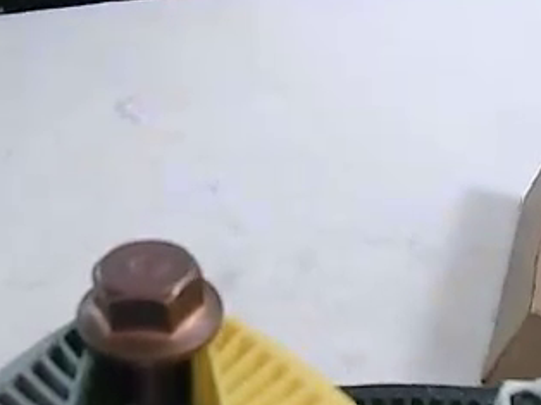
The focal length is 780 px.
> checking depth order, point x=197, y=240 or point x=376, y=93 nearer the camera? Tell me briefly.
It looks like point x=197, y=240 is nearer.
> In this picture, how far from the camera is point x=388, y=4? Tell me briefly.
Roughly 68.2cm.
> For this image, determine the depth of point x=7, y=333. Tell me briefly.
Roughly 35.2cm.
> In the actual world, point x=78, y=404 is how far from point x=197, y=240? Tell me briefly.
Best guess: 32.2cm.
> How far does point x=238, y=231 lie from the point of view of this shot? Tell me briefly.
Roughly 43.3cm from the viewpoint.
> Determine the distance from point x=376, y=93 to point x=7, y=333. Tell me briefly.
That's roughly 32.3cm.
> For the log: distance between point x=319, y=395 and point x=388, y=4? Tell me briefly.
About 62.3cm, straight-line.
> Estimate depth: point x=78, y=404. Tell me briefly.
9.9cm or so.
